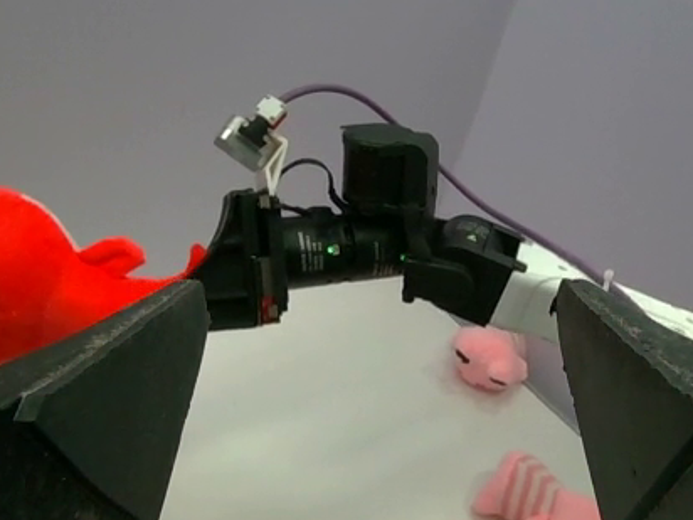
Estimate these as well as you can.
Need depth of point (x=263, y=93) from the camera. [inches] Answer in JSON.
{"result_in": 34.9}
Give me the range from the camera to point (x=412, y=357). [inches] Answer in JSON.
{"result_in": 42.0}
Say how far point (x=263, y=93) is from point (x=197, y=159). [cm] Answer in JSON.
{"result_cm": 12.4}
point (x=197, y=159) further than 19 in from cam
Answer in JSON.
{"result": true}
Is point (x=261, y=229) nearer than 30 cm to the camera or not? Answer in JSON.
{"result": false}
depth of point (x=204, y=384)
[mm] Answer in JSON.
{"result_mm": 904}
